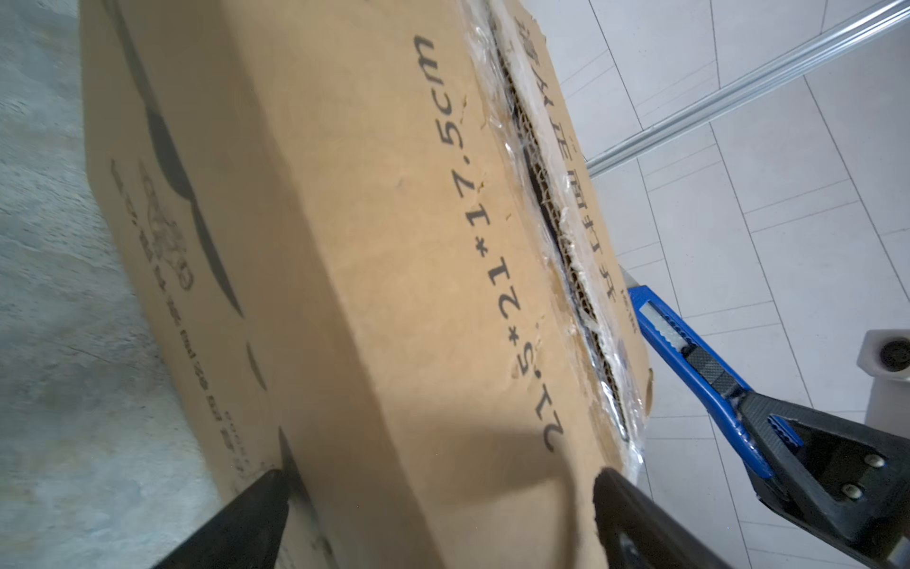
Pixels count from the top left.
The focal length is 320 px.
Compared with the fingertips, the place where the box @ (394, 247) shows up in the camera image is higher.
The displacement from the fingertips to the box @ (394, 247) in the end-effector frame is 0.9 centimetres left, 6.8 centimetres up and 0.2 centimetres forward.
